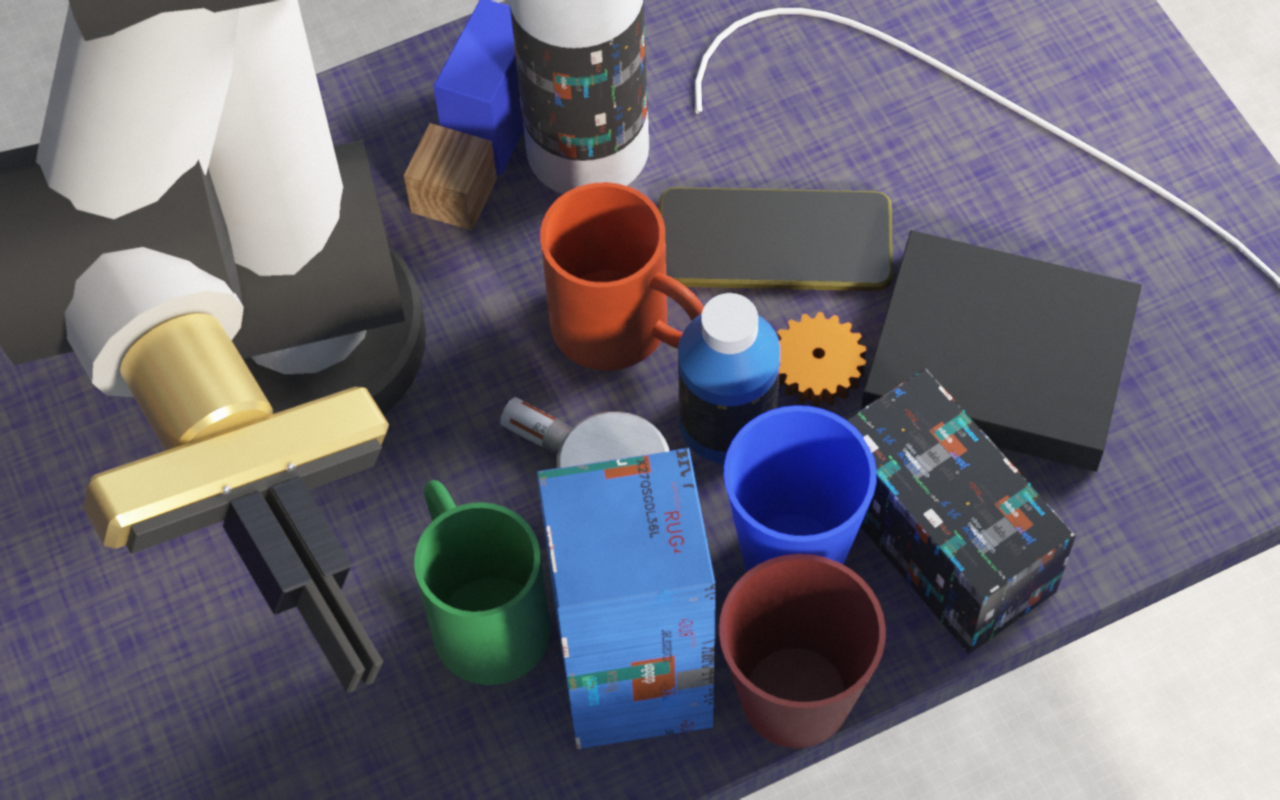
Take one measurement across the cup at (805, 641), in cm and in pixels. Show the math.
Actual span ≈ 9.6 cm
Opposite edges: (777, 558), (836, 730)
Span in pixels = √((836 - 777)² + (730 - 558)²) = 182 px
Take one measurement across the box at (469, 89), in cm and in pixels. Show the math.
Actual span ≈ 5.1 cm
Opposite edges: (435, 94), (518, 84)
Span in pixels = √((518 - 435)² + (94 - 84)²) = 84 px
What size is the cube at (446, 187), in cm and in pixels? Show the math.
Actual span ≈ 5.5 cm
Opposite edges: (437, 219), (463, 133)
Span in pixels = √((463 - 437)² + (219 - 133)²) = 90 px
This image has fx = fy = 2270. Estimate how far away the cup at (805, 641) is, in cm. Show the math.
Depth = focal length × actual span / span in pixels = 2270 × 9.6 / 182 = 119.7 cm
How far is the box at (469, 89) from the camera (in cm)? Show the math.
Depth = focal length × actual span / span in pixels = 2270 × 5.1 / 84 = 137.8 cm
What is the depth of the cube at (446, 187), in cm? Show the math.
Depth = focal length × actual span / span in pixels = 2270 × 5.5 / 90 = 138.7 cm
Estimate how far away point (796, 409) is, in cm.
120.1
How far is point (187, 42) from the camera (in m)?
1.031
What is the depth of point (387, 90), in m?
1.437
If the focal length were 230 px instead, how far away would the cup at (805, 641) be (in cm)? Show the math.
Depth = focal length × actual span / span in pixels = 230 × 9.6 / 182 = 12.1 cm
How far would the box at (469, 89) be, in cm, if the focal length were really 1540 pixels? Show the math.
Depth = focal length × actual span / span in pixels = 1540 × 5.1 / 84 = 93.5 cm
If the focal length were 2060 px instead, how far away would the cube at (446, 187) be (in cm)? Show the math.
Depth = focal length × actual span / span in pixels = 2060 × 5.5 / 90 = 125.9 cm
